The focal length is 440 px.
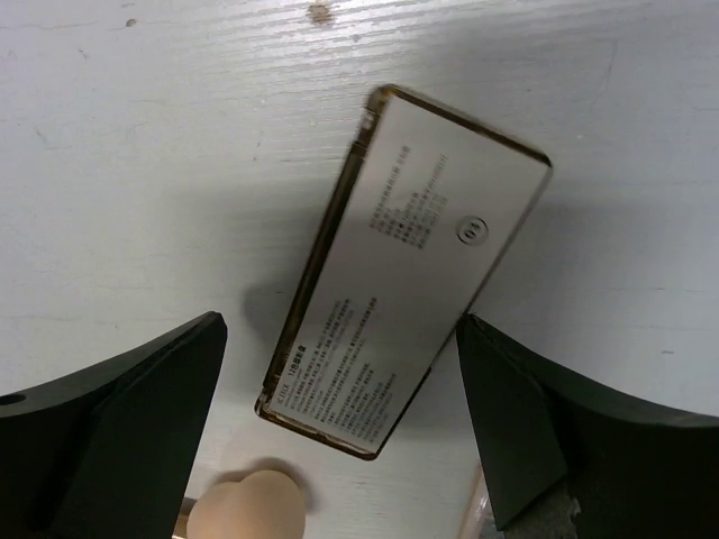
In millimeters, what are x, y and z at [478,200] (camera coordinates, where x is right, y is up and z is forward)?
(35, 22, 129)

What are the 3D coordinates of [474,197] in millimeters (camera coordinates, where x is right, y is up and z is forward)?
(34, 23, 128)

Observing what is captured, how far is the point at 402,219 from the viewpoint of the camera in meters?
0.136

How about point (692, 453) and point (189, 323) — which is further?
point (189, 323)

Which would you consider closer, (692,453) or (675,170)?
(692,453)

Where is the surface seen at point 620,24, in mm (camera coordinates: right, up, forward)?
(63, 61, 105)

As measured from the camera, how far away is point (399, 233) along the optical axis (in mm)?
138

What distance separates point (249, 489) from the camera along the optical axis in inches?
7.23

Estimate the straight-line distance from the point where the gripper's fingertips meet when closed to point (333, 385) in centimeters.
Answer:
3.2

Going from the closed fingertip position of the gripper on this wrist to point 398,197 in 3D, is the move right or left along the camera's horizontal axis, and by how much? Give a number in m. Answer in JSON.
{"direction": "right", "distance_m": 0.018}

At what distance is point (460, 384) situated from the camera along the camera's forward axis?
16.2cm

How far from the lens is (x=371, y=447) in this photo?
0.597ft

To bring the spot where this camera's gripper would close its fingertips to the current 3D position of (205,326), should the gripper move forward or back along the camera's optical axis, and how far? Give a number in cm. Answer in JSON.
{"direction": "back", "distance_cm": 1.9}

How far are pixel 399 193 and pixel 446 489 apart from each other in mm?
132

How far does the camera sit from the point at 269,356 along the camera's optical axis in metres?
0.171

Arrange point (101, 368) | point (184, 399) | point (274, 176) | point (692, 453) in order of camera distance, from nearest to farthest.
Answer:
point (692, 453) < point (101, 368) < point (184, 399) < point (274, 176)

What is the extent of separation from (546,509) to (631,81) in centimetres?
10.3

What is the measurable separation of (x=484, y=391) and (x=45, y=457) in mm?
99

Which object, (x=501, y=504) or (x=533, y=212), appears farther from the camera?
(x=533, y=212)

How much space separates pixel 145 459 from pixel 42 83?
0.119 m

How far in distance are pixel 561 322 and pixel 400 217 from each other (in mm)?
64

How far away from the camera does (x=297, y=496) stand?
192mm

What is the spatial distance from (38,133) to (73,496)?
0.125 m

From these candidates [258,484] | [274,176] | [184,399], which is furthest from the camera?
[258,484]

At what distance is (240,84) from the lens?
0.126 metres

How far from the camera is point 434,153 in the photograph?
125 millimetres

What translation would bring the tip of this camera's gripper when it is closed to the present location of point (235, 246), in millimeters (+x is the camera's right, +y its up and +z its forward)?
(-36, 27, 2)
